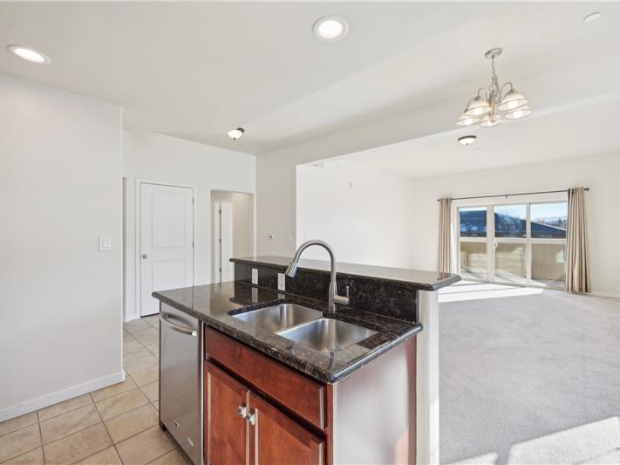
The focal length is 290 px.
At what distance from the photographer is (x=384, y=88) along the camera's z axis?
9.17 ft

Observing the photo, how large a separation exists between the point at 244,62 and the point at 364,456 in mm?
2093

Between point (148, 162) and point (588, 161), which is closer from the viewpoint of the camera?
point (148, 162)

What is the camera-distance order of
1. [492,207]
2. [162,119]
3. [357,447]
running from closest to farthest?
1. [357,447]
2. [162,119]
3. [492,207]

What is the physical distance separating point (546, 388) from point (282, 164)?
423 cm

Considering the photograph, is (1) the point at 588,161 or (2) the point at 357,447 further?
(1) the point at 588,161

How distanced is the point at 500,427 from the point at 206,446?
1.79 metres

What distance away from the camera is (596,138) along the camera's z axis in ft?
14.8

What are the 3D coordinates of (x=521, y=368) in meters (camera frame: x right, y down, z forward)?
(1.91, 1.23, 2.64)

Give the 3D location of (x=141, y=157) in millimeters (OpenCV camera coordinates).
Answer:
(-2255, -1003, 3836)

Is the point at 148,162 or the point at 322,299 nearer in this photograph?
the point at 322,299

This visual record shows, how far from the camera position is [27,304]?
6.53ft

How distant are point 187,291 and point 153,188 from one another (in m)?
2.71

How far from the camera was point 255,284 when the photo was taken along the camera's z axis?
210 cm

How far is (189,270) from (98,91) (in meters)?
2.81

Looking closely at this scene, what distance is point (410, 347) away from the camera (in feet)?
4.11

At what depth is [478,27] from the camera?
1.97m

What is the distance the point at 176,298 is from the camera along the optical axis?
1.65 meters

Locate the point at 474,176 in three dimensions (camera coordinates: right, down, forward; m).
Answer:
(3.88, -1.32, 6.86)

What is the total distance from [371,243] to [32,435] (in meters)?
5.70

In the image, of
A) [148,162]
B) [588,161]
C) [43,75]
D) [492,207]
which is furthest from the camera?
[492,207]

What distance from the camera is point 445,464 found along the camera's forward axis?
157 cm

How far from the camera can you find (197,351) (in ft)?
4.66
